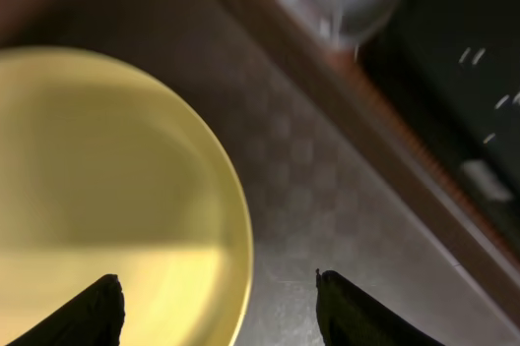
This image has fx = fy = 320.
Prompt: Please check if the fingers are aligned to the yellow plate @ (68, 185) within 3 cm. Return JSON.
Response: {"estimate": false}

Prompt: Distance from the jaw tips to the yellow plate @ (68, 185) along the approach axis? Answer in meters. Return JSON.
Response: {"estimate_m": 0.076}

